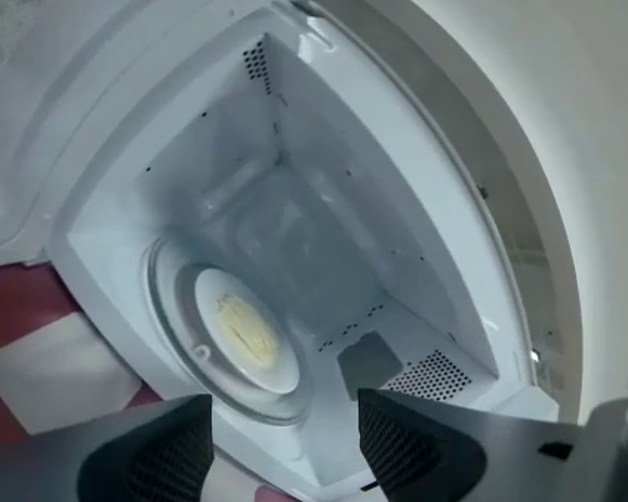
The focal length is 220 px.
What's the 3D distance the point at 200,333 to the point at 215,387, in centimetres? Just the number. 4.5
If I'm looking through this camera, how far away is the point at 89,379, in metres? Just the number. 0.085
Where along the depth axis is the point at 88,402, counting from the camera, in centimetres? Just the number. 7.4
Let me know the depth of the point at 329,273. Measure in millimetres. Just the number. 377
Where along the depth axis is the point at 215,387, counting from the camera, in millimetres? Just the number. 128
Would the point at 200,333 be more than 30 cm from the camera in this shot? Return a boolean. False
